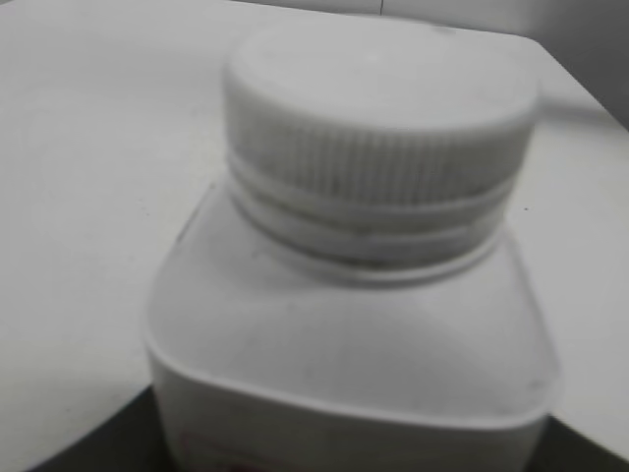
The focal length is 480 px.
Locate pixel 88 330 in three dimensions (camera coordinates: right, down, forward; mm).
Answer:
(-80, 39, 173)

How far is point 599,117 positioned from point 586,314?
9.19 inches

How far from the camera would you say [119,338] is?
171mm

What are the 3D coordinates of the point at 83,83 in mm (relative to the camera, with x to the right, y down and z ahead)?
(-165, -97, 347)

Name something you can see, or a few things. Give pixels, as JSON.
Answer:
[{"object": "cap", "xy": [382, 109]}]

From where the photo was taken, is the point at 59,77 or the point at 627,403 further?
the point at 59,77

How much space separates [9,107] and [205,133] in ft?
0.406

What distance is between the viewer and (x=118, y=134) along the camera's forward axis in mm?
293

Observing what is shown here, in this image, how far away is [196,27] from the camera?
0.467m

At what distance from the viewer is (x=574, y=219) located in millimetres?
261

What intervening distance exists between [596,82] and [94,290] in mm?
600

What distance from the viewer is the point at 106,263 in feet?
0.665

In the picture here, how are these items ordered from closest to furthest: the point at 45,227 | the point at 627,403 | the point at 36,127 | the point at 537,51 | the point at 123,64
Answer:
the point at 627,403 < the point at 45,227 < the point at 36,127 < the point at 123,64 < the point at 537,51

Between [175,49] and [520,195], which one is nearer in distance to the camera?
[520,195]

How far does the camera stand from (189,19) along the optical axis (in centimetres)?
48.5

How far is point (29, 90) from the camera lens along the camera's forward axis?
32.7cm

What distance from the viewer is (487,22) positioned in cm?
56.8

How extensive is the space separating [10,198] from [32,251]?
4.5 centimetres
